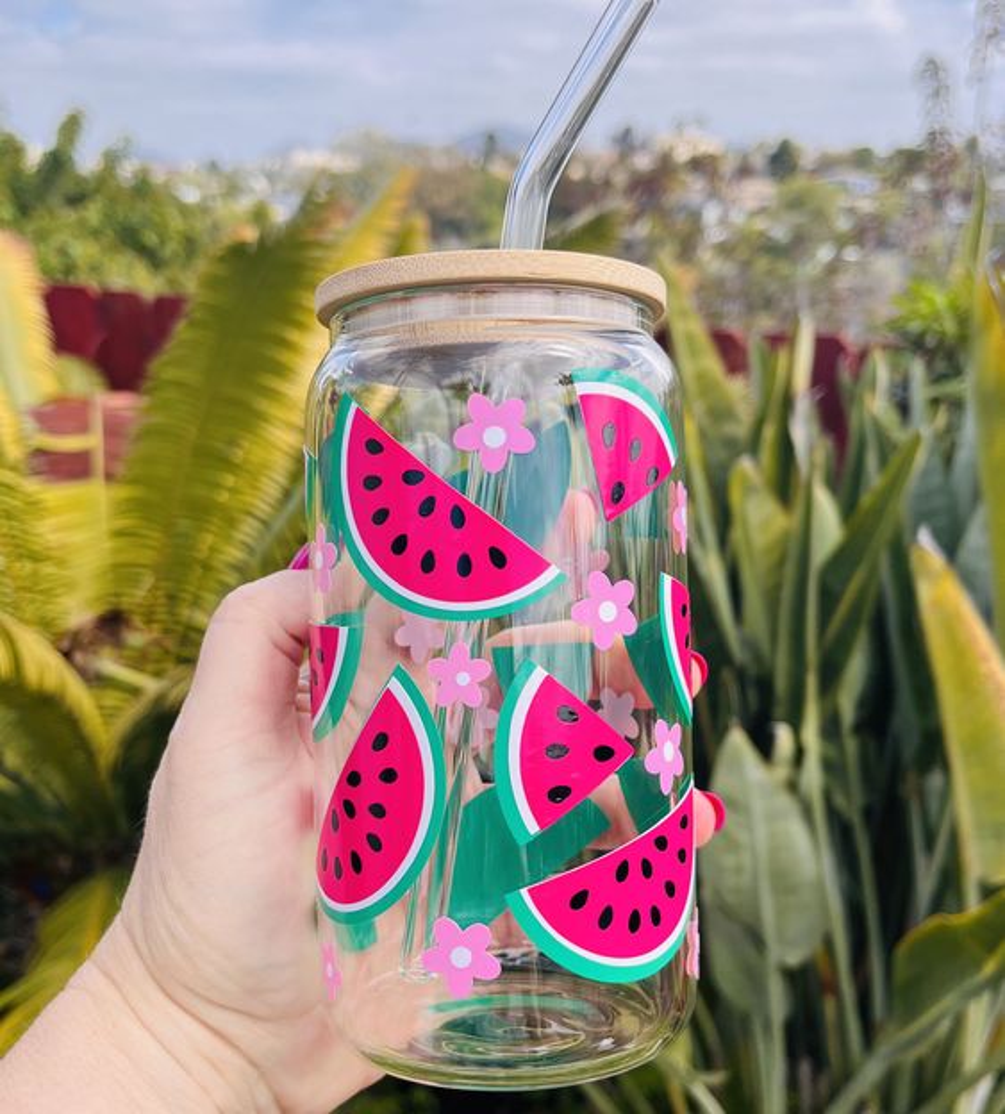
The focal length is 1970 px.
depth of the bamboo lid	349 millimetres
camera-to-glass tumbler distance	367 millimetres
straight-line distance point <514, 681> to the glass tumbler at <498, 666>	4 millimetres
depth reading for point <429, 798>	368 millimetres
point <514, 681> distance from lens	365 millimetres
distance from camera to point <627, 318>	379 millimetres
distance from the bamboo lid at <490, 275> to point <429, 798>	98 millimetres
point <454, 468> depth value	366 millimetres
